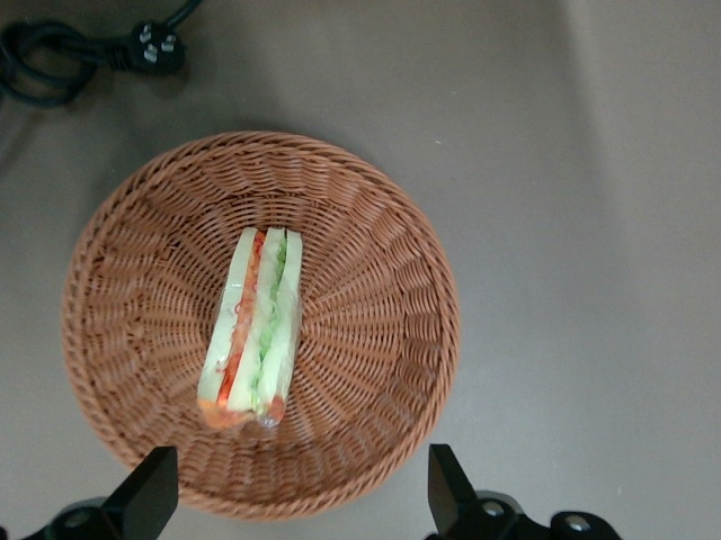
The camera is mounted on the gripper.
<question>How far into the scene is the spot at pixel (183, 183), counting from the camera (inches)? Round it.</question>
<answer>12 in</answer>
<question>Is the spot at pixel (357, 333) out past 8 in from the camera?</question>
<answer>yes</answer>
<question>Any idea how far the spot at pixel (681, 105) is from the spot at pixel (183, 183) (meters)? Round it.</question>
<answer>0.42 m</answer>
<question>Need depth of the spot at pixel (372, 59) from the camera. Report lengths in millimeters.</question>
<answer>359 mm</answer>
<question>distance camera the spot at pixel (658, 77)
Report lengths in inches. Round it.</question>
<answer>15 in</answer>
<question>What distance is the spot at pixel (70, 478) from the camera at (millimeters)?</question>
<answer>377 mm</answer>
